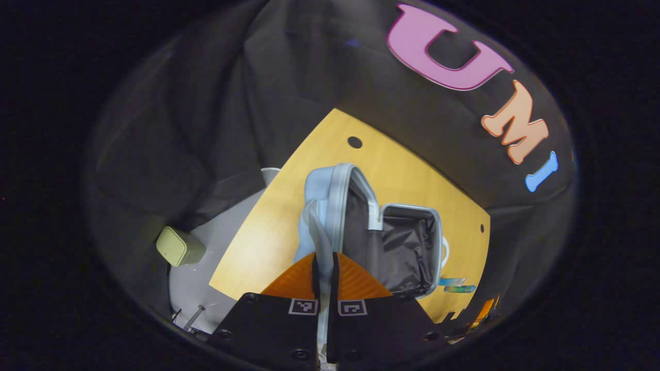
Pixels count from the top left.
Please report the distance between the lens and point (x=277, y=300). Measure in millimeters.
That's 62 mm.
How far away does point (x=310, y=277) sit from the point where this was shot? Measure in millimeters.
It's roughly 95 mm from the lens.
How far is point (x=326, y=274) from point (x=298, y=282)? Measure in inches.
~0.9 in
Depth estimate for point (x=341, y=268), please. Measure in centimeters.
10.7 cm.
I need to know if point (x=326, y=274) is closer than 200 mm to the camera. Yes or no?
yes
